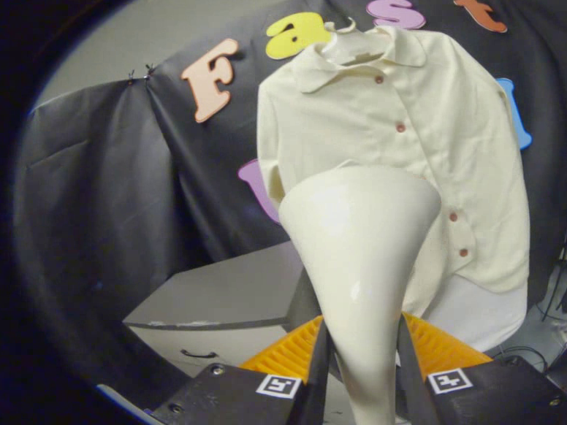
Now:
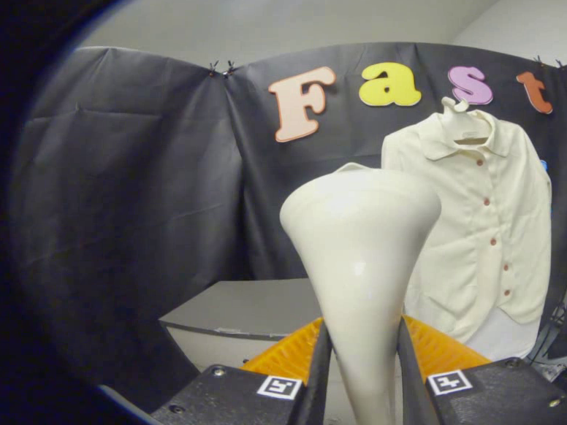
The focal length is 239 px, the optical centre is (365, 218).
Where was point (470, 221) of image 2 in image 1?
[380, 157]
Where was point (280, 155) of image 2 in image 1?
[206, 134]
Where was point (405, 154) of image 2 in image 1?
[277, 96]
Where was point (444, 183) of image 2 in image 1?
[332, 115]
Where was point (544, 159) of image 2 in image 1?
[508, 78]
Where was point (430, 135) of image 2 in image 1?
[304, 65]
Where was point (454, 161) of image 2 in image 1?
[341, 86]
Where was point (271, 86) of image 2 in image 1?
[183, 73]
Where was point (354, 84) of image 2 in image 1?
[260, 44]
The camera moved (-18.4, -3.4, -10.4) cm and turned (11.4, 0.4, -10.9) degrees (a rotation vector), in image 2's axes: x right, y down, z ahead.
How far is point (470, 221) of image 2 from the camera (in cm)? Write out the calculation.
Match in image 1: (380, 157)
Lens distortion: too large to triangulate
Depth ≈ 45.4 cm
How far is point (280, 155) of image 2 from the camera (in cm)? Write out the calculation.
Match in image 1: (206, 134)
Lens distortion: too large to triangulate
Depth ≈ 74.7 cm
